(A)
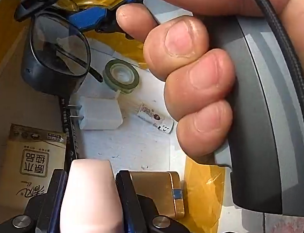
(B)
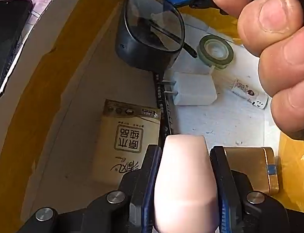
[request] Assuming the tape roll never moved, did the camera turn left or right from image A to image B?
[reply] left
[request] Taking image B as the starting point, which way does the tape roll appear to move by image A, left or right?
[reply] left
